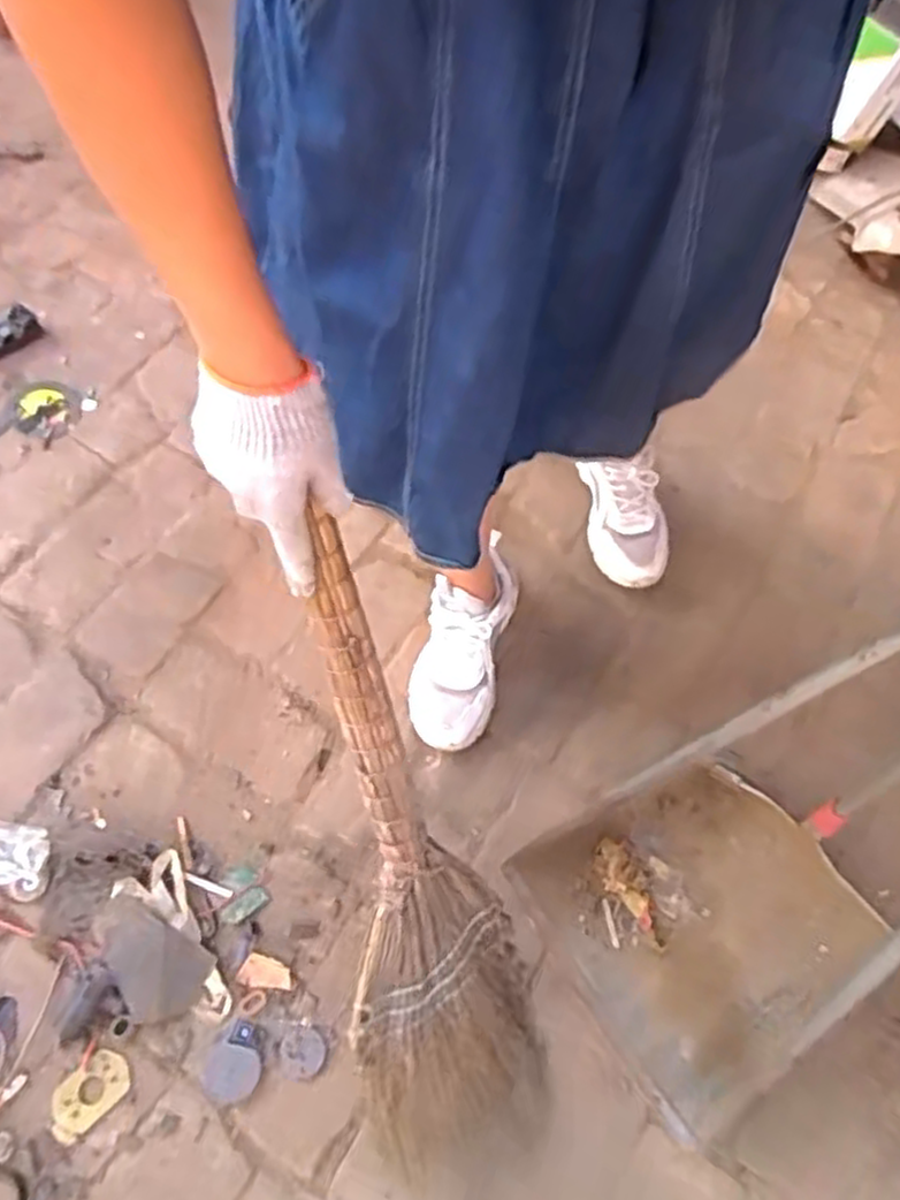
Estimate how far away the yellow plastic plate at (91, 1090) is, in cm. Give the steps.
Edges: (51, 1131), (126, 1059)
Actual span: about 10.2 cm
Span in the image = sqrt((126 - 51)^2 + (1131 - 1059)^2) = 104 px
Focal length: about 850 px
Distance = focal length * actual span / span in the image = 850 * 10.2 / 104 = 83.4 cm
